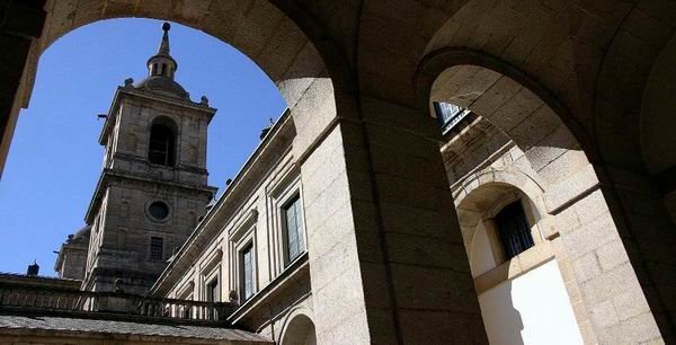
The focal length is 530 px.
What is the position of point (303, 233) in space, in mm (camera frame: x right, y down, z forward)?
(-969, 1732, 14945)

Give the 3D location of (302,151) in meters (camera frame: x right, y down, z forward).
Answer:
(-0.32, -0.19, 4.84)

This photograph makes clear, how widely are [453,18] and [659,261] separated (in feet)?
11.5

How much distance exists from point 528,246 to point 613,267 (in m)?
4.87

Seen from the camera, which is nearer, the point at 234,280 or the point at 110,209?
the point at 234,280

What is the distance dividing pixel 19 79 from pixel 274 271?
13615 mm

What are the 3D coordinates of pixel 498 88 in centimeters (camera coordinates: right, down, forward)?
(193, -101, 636)

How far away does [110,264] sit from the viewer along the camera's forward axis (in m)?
27.3

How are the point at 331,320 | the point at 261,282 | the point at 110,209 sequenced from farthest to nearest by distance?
the point at 110,209 → the point at 261,282 → the point at 331,320

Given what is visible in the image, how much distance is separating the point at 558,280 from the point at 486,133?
315 centimetres

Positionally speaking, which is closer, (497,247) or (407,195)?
(407,195)

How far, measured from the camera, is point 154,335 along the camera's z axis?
14.5 meters

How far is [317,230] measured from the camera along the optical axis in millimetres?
4355

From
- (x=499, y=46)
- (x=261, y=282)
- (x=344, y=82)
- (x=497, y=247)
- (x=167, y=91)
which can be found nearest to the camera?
(x=344, y=82)

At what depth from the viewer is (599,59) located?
6.56m

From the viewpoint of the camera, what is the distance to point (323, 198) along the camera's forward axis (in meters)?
4.34

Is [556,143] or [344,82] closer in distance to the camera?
[344,82]

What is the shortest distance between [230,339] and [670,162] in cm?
1234

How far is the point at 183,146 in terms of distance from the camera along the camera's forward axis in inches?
1268

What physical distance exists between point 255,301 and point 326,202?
1262 cm

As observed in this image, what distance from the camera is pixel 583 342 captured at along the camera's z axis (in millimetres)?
8539

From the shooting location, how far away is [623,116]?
6.94 metres

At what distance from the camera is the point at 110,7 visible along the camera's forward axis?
4.50m
